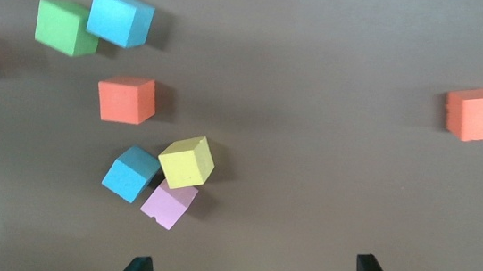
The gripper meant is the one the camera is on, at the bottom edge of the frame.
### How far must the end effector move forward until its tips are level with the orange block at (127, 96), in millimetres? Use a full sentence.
Looking down the gripper's axis, the fingertips are behind the orange block at (127, 96) by 360 mm.

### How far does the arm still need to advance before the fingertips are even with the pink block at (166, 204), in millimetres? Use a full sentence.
Ignoring sideways offset, the pink block at (166, 204) is ahead of the fingertips along the approach axis by 389 mm.

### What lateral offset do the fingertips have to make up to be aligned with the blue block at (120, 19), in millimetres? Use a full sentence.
Relative to the jaws, the side-to-side position of the blue block at (120, 19) is 205 mm to the left.

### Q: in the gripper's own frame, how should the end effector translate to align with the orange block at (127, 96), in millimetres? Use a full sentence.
Aiming the tool tip at the orange block at (127, 96) without moving forward requires 211 mm to the left and 75 mm up.

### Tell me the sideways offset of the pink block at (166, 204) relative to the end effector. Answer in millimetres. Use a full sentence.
The side-to-side move that centers the gripper on the pink block at (166, 204) is 168 mm to the left.

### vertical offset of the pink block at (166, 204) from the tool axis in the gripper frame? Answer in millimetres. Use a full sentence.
The up/down move of the end effector in its own frame that lines it up with the pink block at (166, 204) is 100 mm down.

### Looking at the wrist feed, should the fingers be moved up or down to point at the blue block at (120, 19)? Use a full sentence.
In my own camera frame, to point at the blue block at (120, 19) I have to go up.

